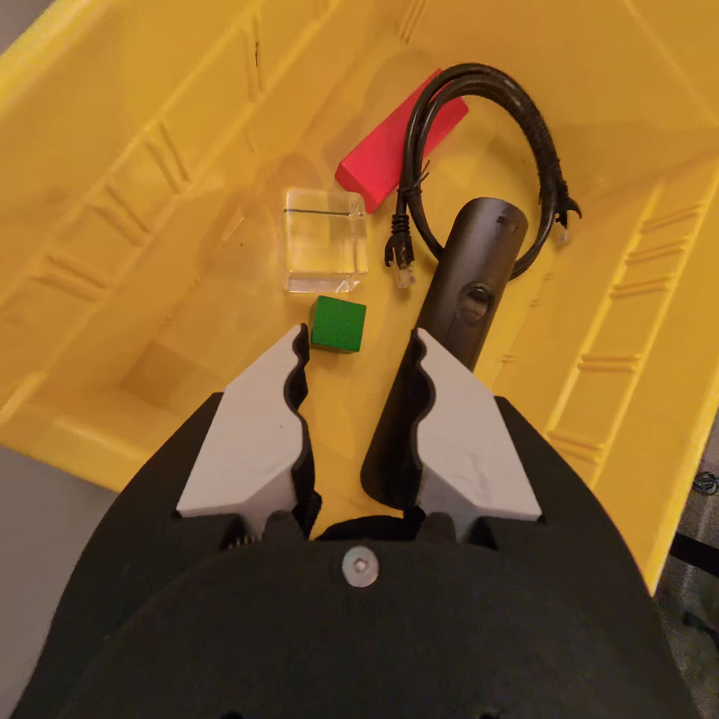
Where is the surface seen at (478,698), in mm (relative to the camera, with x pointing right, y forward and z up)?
(15, 38, -42)

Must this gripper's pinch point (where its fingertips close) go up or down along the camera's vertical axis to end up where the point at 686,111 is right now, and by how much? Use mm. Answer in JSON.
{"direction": "up", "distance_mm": 114}

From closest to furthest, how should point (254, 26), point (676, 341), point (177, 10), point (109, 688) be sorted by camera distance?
point (109, 688) < point (177, 10) < point (254, 26) < point (676, 341)

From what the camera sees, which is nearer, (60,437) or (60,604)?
(60,604)

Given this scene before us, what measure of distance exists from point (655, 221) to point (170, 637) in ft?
0.85

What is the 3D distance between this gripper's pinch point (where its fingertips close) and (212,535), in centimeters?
11.1

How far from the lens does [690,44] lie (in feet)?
0.45

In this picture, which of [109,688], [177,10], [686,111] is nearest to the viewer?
[109,688]

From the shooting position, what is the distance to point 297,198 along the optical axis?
13.9 cm

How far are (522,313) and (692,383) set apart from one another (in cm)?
10.3

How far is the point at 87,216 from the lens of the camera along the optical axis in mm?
80

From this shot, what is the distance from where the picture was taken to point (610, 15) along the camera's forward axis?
5.60 inches

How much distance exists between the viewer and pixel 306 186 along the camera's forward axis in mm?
170

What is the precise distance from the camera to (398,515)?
17.8cm

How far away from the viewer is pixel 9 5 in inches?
5.28

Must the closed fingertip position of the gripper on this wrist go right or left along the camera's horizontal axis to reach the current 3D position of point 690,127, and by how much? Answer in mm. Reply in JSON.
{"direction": "right", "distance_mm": 175}

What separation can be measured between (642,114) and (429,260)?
134 mm

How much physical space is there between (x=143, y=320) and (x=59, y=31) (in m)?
0.09

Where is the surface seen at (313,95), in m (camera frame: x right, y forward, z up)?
(-0.024, 0.155, 0.136)

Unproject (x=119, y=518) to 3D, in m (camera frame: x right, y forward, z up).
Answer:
(-0.048, 0.060, -0.032)

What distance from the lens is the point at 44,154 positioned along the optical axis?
0.06 metres

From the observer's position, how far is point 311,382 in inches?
6.72

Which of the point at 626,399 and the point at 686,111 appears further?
the point at 686,111

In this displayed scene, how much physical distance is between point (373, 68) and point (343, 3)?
0.06 metres

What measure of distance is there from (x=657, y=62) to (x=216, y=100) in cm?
20.7

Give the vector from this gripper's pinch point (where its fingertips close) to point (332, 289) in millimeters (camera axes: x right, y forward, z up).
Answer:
(-15, 14, 24)

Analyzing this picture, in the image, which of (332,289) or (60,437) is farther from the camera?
(332,289)
